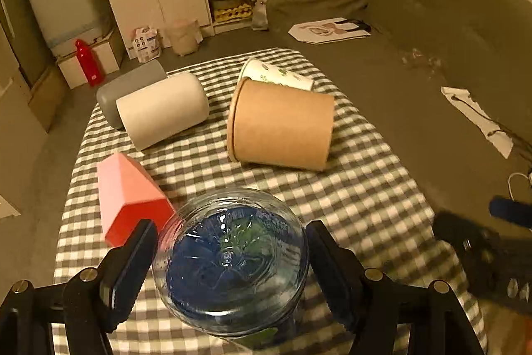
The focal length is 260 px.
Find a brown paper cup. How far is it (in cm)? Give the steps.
Position in the image: (278, 126)
Endpoints: (228, 117), (331, 134)
Span in pixels = sqrt((331 - 228)**2 + (134 - 117)**2) = 104 px
Physical span ~ 8.6 cm
Distance from the camera = focal length * physical span / span in pixels = 260 * 8.6 / 104 = 21.5 cm
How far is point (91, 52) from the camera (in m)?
1.55
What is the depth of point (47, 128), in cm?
135.4
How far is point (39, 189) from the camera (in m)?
1.00
